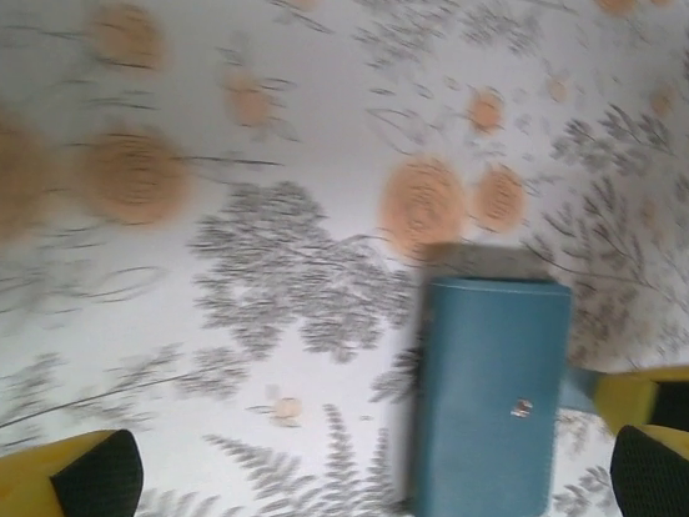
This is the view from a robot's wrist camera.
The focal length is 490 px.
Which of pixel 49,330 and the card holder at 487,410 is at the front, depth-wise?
pixel 49,330
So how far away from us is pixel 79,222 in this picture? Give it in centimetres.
14 centimetres
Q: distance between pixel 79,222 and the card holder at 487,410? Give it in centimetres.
16 centimetres
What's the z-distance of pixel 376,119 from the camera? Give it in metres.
0.18 metres
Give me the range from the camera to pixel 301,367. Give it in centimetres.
17 centimetres
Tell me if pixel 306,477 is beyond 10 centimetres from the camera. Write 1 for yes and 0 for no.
1
